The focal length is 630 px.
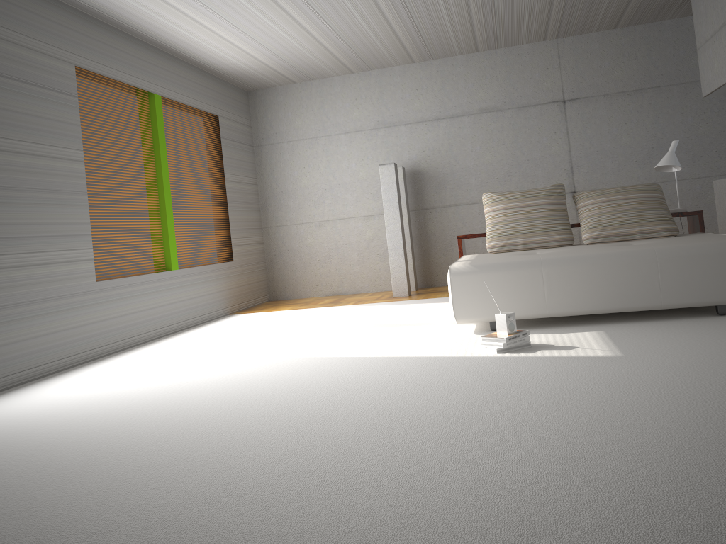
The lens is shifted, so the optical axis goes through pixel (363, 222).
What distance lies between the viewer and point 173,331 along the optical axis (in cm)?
665

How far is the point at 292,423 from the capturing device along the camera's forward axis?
286 centimetres

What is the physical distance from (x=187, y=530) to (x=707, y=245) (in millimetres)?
3859

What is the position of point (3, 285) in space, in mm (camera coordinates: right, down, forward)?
(-2596, 457, 4531)

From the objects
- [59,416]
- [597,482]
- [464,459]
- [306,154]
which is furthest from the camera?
[306,154]

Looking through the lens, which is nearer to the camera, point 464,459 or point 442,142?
point 464,459

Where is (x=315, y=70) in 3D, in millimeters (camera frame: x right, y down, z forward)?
(-656, -2079, 8595)

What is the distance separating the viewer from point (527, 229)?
5804mm

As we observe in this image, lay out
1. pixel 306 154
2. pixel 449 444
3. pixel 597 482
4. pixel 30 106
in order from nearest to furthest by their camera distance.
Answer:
1. pixel 597 482
2. pixel 449 444
3. pixel 30 106
4. pixel 306 154

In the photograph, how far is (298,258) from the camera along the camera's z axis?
9.18 metres

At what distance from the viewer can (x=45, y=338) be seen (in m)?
4.86

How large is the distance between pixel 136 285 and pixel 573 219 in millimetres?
5489

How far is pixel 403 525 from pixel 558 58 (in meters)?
7.65

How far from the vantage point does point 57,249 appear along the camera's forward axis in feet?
16.7

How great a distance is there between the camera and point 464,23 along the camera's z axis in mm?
7287

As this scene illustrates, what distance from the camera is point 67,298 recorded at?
5.15 metres

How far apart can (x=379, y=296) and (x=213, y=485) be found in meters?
6.07

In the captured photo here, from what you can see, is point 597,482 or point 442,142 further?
point 442,142

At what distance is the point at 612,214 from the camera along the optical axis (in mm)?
5604

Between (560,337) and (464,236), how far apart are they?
2169 mm

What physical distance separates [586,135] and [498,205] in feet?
9.55

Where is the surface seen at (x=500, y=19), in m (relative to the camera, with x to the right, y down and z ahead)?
(1.59, -2.35, 7.27)
